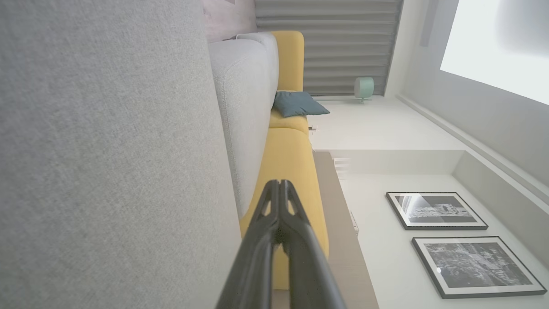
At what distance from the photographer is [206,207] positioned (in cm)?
32.2

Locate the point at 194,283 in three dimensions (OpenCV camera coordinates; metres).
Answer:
(-0.105, 0.170, 0.280)

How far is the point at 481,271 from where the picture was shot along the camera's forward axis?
1.219 metres

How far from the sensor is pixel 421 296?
114.7cm

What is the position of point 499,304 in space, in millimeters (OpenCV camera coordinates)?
(1222, 814, 1063)

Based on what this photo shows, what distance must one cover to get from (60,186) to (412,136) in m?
2.740

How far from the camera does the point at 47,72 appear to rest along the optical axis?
0.390ft

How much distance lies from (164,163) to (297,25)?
371.7 centimetres

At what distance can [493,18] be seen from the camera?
203.4cm

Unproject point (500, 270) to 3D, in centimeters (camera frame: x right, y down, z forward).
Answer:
(137.4, 70.0, 121.5)

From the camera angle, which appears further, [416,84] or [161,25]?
[416,84]

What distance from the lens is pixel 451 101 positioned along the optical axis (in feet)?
8.425

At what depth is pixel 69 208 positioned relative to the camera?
12.9 centimetres

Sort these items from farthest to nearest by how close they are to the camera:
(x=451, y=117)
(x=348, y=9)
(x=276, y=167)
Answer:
1. (x=348, y=9)
2. (x=451, y=117)
3. (x=276, y=167)

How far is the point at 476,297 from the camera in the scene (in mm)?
1110

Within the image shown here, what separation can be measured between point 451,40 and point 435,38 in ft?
1.226

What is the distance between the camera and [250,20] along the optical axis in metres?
2.856

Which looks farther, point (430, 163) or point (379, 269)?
point (430, 163)

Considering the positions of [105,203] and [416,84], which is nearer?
[105,203]

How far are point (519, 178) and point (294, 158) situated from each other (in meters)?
1.777

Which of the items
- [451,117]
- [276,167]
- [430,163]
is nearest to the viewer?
[276,167]

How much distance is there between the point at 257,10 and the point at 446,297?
149.68 inches

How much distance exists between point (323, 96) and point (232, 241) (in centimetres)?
365.5
